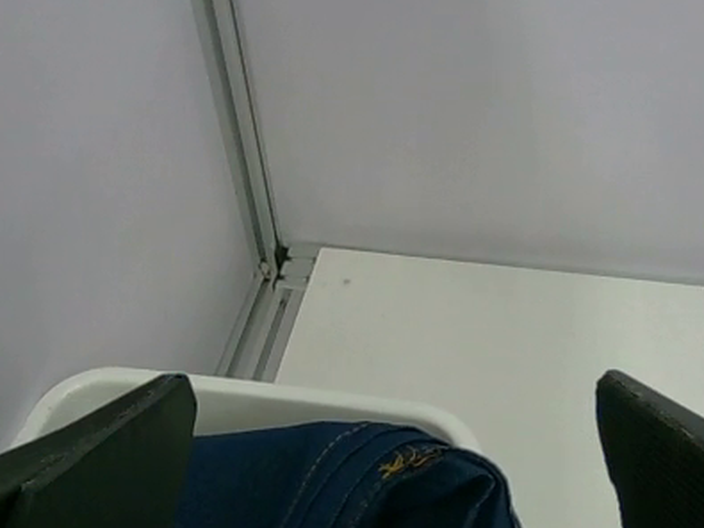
To approach the white plastic bin at (229, 405), should a gripper at the image's centre head left or right in the picture?
Answer:
Left
To back away from the white plastic bin at (229, 405), should the gripper move toward the right or left side of the image?
Answer:
Right
